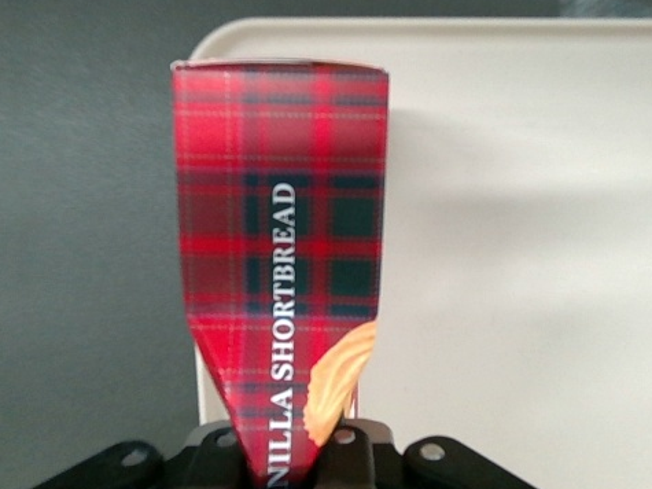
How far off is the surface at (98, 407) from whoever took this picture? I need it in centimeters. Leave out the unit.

26.0

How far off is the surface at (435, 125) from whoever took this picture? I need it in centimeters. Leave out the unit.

25.2

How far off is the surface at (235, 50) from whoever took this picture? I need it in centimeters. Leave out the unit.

23.7

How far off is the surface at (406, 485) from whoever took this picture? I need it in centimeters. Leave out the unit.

10.9

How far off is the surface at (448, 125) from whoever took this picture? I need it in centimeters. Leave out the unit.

25.2

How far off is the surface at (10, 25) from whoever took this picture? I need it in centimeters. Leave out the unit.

23.0

